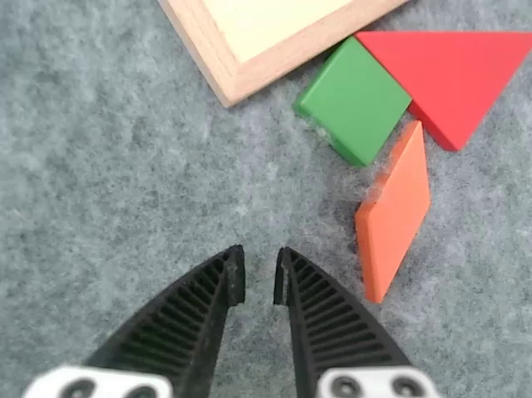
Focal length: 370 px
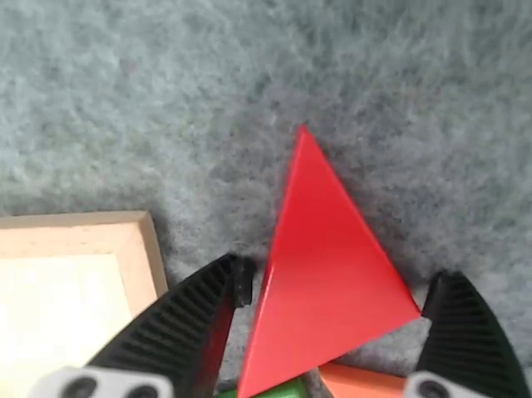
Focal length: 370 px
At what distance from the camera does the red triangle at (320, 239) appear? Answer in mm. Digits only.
103

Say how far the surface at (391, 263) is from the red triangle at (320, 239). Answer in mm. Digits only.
22

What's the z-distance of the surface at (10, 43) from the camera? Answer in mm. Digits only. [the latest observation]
94

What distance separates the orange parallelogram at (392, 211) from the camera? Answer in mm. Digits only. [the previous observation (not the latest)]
141

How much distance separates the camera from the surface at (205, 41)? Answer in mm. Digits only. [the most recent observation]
92

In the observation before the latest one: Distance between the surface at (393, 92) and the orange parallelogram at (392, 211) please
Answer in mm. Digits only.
44

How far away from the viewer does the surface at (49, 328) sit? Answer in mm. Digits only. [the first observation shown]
110

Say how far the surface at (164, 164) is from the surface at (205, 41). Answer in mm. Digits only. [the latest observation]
34

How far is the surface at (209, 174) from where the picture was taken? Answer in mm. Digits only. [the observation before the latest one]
124

